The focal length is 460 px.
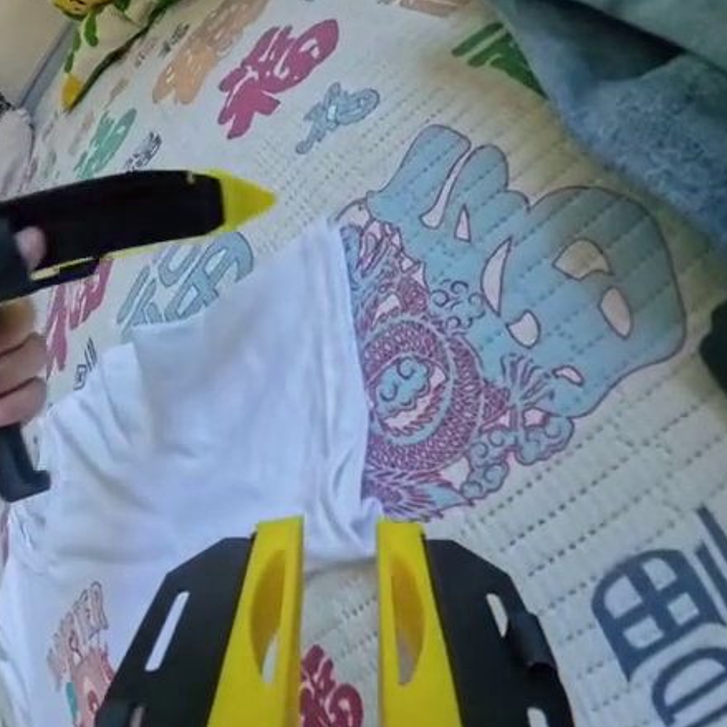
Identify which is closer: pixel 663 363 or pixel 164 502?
pixel 663 363

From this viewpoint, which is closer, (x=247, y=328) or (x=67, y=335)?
(x=247, y=328)

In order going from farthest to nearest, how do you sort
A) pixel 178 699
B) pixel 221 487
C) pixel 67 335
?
1. pixel 67 335
2. pixel 221 487
3. pixel 178 699

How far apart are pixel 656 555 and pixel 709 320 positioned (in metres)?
0.08

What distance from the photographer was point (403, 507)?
178mm

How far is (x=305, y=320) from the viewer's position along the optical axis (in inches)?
9.34

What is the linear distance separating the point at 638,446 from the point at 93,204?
0.21 meters

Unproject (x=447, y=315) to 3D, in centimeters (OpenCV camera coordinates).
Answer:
(3.4, -2.0, 19.4)

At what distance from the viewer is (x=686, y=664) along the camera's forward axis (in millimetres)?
106

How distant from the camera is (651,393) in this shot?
0.470 feet

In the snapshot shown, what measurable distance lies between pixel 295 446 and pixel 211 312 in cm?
11.7

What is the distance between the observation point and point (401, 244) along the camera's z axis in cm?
21.8

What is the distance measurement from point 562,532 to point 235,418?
0.574ft

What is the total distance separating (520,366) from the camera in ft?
0.56

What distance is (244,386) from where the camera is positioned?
251 mm

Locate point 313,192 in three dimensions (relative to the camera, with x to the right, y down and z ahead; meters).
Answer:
(-0.026, -0.097, 0.263)

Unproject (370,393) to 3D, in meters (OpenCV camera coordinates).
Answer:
(0.003, 0.013, 0.203)

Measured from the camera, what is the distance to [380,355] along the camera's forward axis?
8.11 inches

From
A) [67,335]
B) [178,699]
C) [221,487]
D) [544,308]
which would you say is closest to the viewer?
[178,699]

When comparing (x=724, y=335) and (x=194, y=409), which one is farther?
(x=194, y=409)

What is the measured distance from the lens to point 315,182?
10.44 inches

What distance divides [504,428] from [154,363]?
24.4cm
